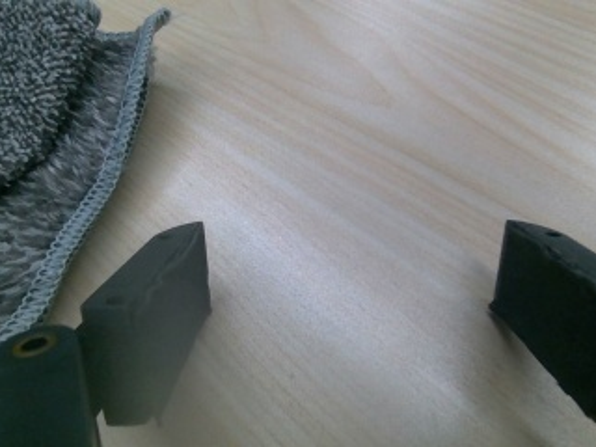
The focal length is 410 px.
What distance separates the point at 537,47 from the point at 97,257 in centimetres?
16.3

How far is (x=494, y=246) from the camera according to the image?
106 millimetres

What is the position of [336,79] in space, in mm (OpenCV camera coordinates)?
(13, -50, 140)

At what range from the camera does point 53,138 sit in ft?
0.380

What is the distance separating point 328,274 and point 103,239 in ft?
0.208

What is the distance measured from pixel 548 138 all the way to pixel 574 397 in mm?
87

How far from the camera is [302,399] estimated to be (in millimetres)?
91

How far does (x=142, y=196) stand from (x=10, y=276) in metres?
0.038

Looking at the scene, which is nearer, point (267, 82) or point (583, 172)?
point (583, 172)

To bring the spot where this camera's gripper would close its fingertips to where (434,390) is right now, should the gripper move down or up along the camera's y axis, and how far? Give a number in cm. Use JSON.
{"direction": "down", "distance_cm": 3.1}

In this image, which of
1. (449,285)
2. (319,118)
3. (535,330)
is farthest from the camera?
(319,118)

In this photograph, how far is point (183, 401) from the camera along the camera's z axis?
93 millimetres

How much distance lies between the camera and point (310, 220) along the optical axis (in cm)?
11.4

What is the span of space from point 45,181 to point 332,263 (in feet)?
0.261

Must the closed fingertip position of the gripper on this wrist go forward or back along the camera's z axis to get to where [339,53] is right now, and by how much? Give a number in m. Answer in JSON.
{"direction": "forward", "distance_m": 0.035}

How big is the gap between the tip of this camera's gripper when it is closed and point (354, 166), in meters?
0.026

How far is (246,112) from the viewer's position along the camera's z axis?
0.135m

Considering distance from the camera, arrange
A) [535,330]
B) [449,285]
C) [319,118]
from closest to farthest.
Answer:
[535,330]
[449,285]
[319,118]

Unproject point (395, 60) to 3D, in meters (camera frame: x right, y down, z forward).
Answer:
(0.035, -0.059, 0.143)

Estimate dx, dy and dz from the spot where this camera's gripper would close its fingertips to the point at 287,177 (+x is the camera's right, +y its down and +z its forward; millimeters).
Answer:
(-17, -20, 9)

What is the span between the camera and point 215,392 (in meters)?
0.094

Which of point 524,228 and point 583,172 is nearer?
point 524,228

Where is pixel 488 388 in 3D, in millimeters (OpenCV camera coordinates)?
(43, 37, 89)

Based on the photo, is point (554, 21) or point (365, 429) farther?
point (554, 21)

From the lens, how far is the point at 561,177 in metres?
0.116

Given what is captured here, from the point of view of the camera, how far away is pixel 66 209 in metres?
0.108

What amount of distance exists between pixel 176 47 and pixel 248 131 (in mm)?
52
